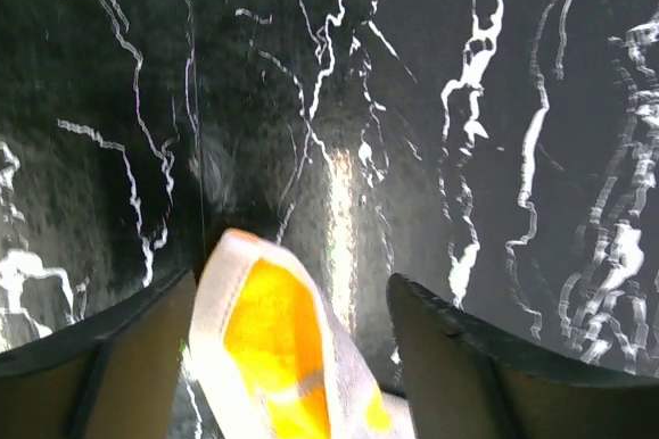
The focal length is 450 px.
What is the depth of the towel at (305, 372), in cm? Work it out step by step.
Real size ≈ 6.7 cm
Edge pixels: (214, 415), (356, 349)
Size in pixels = √((356 − 214)² + (415 − 349)²) = 157 px
Distance from the camera = focal length × real size ÷ size in pixels = 450 × 6.7 ÷ 157 = 19.2 cm
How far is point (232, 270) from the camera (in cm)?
17.0
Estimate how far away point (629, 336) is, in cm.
28.8
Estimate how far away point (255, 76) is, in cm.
16.0
